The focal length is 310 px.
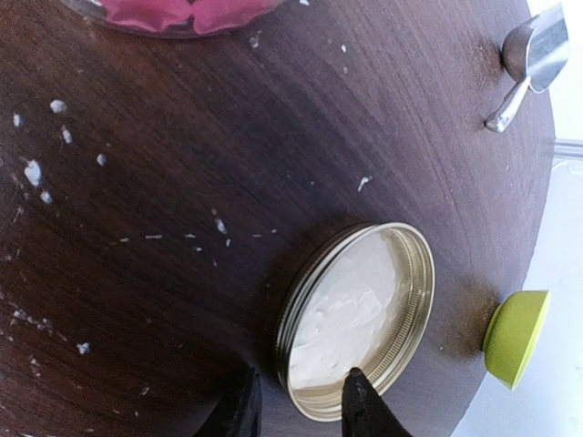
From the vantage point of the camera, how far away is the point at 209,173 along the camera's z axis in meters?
0.076

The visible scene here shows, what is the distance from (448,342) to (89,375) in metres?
0.220

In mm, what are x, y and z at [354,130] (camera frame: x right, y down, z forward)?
(21, -30, 105)

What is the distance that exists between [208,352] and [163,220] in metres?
0.042

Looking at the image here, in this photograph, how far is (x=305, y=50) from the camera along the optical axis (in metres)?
0.087

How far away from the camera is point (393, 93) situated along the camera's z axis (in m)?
0.115

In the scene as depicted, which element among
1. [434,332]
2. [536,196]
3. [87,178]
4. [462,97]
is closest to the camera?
[87,178]

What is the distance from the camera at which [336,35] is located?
3.69 inches

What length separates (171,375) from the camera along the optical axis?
77 millimetres

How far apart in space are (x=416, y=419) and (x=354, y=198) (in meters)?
0.203

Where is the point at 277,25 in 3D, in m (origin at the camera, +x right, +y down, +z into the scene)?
(-0.006, -0.057, 0.080)

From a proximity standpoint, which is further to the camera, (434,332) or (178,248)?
(434,332)

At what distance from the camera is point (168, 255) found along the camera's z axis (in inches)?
2.87

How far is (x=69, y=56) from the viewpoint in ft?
0.165

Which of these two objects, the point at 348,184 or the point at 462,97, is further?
the point at 462,97

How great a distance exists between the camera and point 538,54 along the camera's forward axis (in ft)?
0.566

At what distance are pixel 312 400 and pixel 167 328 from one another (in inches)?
2.74
